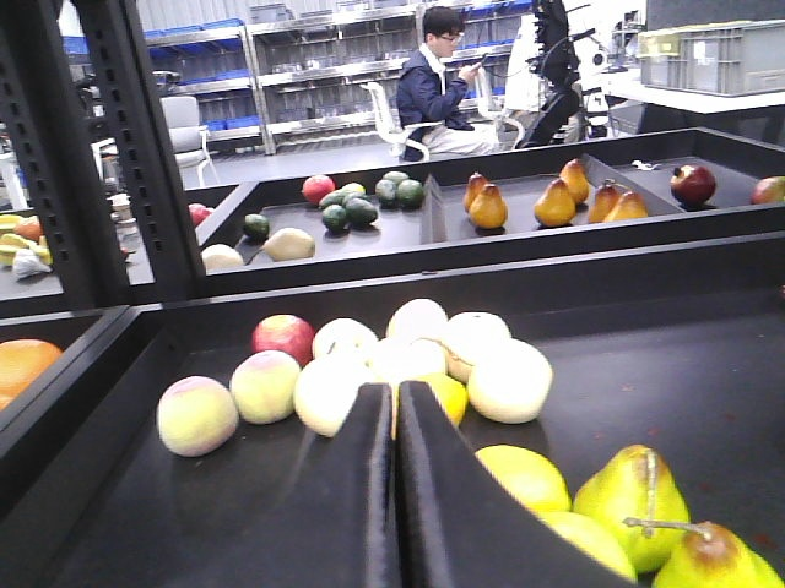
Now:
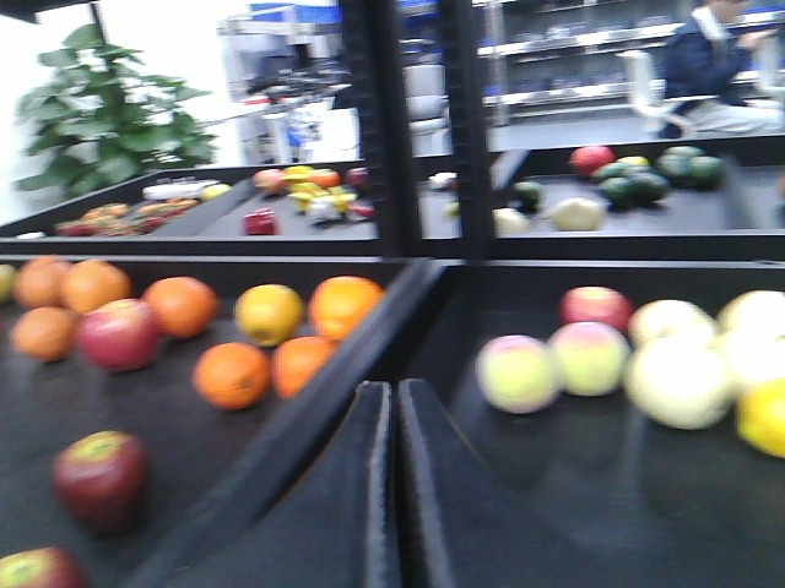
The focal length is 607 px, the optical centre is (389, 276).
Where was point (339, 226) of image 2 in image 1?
[48, 279]
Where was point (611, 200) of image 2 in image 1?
[327, 226]
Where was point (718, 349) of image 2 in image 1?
[372, 359]
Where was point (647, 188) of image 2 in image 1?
[360, 212]
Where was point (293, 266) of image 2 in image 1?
out of view
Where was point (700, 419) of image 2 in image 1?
hidden
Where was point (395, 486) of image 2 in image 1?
on the gripper
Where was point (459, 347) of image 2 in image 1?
[151, 396]
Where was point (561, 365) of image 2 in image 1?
[236, 399]
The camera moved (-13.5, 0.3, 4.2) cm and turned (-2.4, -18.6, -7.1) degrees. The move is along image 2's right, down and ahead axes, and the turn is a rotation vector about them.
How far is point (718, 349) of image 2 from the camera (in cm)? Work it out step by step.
Match in image 1: (372, 359)
Lens distortion: small
With the camera's turn undone = (372, 359) rotated by (2.4, 18.6, 7.1) degrees = (564, 346)
Shift in x = 564 - 718 = -154 px
Pixels from centre = 564 - 389 = 175 px
Depth = (focal length × move right - pixels from centre × move ahead) / shift = (607 × (-13.5) - 175 × 4.2) / (-154) = (-8194.5 - 735) / (-154) = -8929.5 / (-154) = 58.0 cm
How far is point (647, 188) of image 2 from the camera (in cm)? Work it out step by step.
Match in image 1: (360, 212)
Lens distortion: small
With the camera's turn undone = (360, 212) rotated by (2.4, 18.6, 7.1) degrees = (572, 192)
Shift in x = 572 - 647 = -75 px
Pixels from centre = 572 - 389 = 183 px
Depth = (focal length × move right - pixels from centre × move ahead) / shift = (607 × (-13.5) - 183 × 4.2) / (-75) = (-8194.5 - 768.6) / (-75) = -8963.1 / (-75) = 119.5 cm
